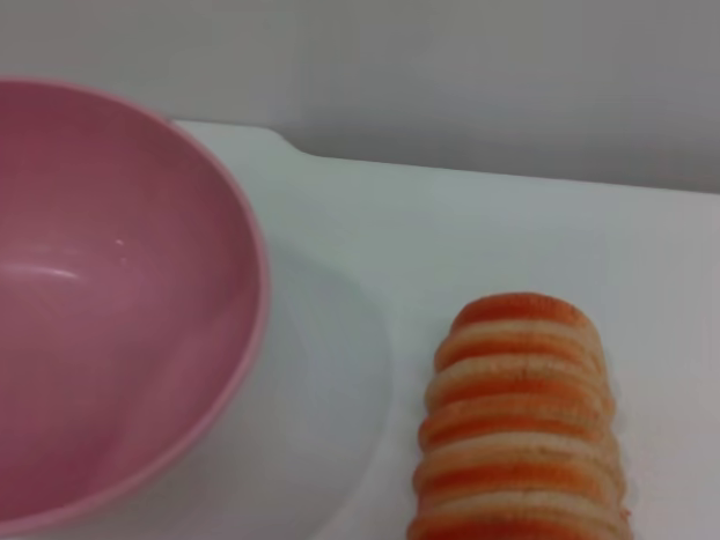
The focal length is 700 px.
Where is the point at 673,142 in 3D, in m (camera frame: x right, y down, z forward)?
(0.162, -0.066, 0.365)

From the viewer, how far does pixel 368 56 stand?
1.290 ft

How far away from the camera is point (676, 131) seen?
358 mm

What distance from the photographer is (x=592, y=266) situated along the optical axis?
35.0 cm

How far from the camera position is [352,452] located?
30.3cm

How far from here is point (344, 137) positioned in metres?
0.446

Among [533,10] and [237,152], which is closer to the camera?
[533,10]

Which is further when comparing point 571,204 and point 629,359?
point 571,204

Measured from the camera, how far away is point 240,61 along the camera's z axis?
432 millimetres

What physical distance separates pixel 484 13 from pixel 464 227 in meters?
0.108

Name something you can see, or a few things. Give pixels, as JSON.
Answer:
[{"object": "loaf", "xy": [521, 434]}, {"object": "tilted bowl", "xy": [107, 303]}]

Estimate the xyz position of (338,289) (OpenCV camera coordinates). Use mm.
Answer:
(-11, 10, 360)

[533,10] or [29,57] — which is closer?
[533,10]

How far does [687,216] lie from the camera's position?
360mm

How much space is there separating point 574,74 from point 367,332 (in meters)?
0.167

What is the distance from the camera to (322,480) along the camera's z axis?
11.67 inches

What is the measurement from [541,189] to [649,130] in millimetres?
62

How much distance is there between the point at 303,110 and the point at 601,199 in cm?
18.8
